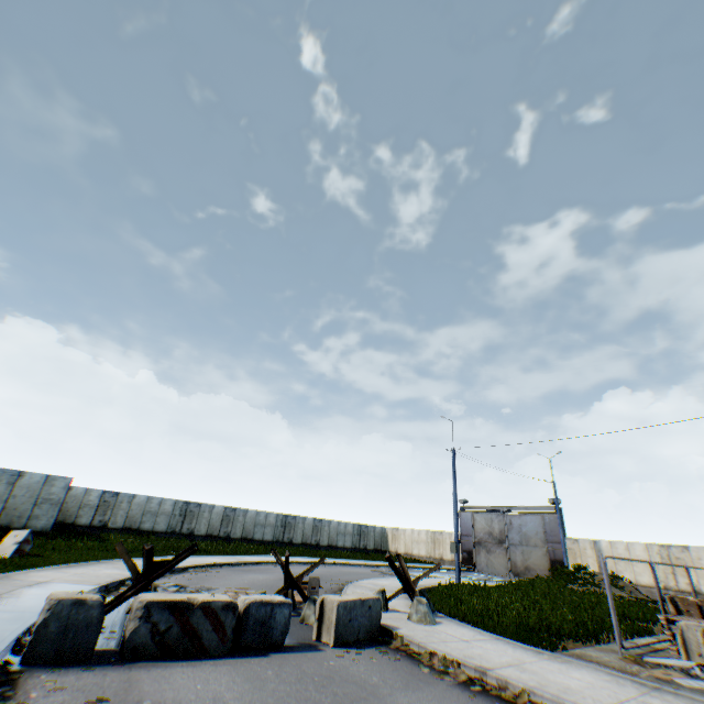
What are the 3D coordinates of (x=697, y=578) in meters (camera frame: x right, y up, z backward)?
(23.93, -15.63, -24.34)

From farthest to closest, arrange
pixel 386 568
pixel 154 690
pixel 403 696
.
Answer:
1. pixel 386 568
2. pixel 403 696
3. pixel 154 690

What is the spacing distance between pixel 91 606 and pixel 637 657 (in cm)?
1226

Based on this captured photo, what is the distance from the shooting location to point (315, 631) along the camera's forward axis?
8.11 meters

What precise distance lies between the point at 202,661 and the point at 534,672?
244 inches

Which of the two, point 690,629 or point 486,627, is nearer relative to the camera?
point 690,629

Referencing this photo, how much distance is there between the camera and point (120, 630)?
24.0 ft

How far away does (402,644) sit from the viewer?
8328 mm

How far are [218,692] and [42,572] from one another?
34.0 ft

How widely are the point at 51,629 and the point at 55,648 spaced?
287mm

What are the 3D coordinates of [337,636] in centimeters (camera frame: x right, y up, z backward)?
(-33, -634, -785)

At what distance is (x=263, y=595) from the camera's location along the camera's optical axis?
25.1ft

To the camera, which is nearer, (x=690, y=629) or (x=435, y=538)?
(x=690, y=629)

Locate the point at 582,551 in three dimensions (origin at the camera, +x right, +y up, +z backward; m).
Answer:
(19.65, -17.02, -30.02)

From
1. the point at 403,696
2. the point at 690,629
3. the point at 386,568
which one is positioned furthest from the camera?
the point at 386,568

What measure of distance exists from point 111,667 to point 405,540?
1773 inches

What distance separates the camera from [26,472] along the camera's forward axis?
19625 millimetres

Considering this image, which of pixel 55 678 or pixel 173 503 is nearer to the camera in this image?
pixel 55 678

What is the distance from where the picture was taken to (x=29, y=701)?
4398 mm

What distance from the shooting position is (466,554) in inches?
1496

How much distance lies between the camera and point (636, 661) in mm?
8328

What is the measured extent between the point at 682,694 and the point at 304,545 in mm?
39230

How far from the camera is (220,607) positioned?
682 cm
